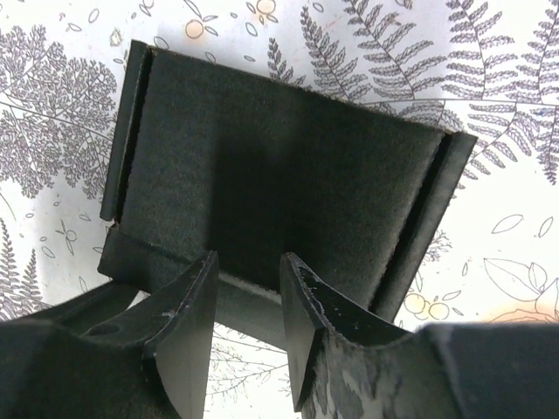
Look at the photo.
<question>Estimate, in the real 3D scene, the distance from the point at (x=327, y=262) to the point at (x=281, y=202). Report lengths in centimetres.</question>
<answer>2.9 centimetres.</answer>
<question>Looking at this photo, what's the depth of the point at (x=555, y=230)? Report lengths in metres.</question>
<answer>0.156 metres.</answer>
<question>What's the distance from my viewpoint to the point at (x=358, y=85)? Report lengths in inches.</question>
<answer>6.3 inches.</answer>
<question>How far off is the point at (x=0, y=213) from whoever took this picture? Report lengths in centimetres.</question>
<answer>21.0 centimetres.</answer>
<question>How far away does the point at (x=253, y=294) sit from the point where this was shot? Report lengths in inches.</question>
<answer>6.1 inches.</answer>
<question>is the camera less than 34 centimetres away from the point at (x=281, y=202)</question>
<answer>Yes.</answer>
